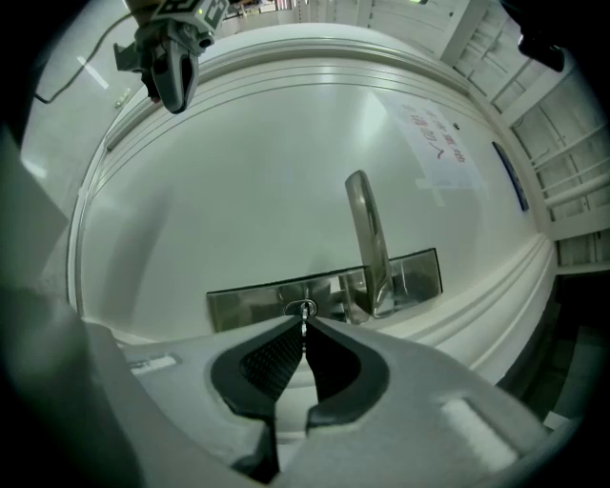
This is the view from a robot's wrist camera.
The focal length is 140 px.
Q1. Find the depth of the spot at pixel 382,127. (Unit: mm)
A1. 210 millimetres.

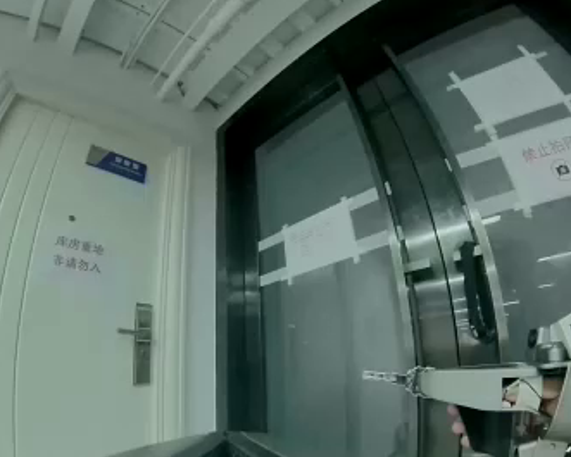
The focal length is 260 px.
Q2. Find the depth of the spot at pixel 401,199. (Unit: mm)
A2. 951 millimetres.

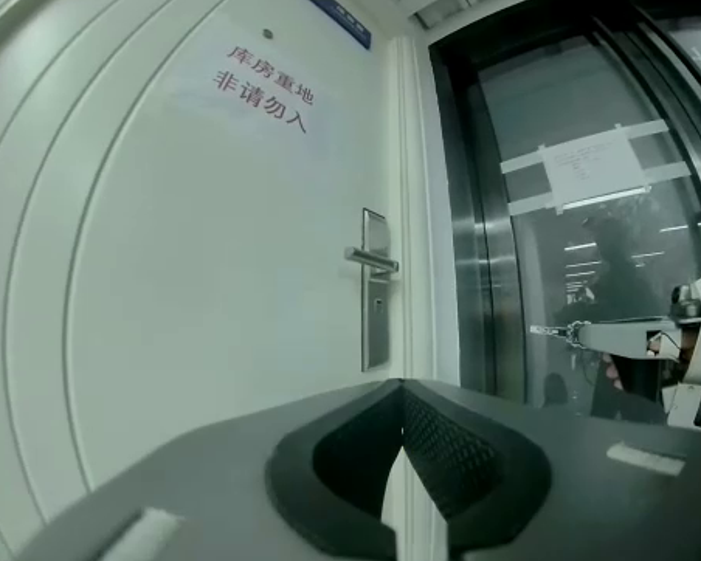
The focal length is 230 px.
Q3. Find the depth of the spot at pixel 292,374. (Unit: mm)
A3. 350 millimetres.

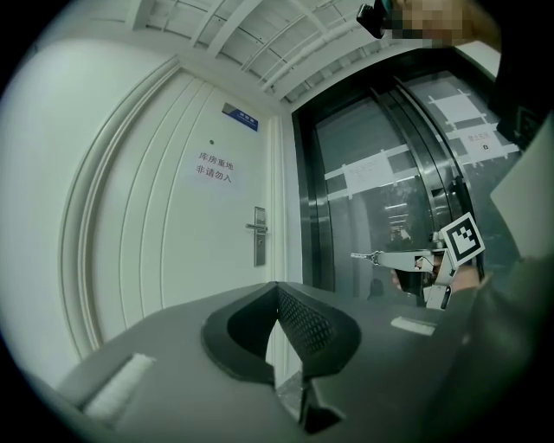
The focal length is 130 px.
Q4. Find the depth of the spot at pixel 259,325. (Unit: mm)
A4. 79 millimetres.

